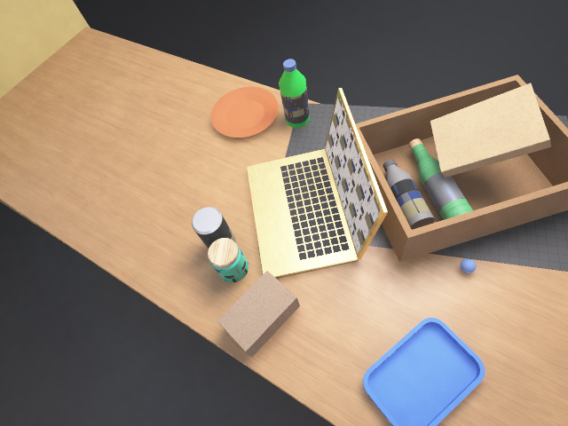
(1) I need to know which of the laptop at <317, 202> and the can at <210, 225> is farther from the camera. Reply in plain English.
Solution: The laptop is farther.
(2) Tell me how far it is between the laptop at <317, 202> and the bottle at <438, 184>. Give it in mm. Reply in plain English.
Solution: Around 271 mm.
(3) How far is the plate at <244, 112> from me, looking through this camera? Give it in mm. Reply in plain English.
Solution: I'd estimate 1073 mm.
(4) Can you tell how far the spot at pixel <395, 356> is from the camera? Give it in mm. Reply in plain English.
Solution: Roughly 700 mm.
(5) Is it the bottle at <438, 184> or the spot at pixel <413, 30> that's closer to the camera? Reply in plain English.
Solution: The bottle at <438, 184>, it seems.
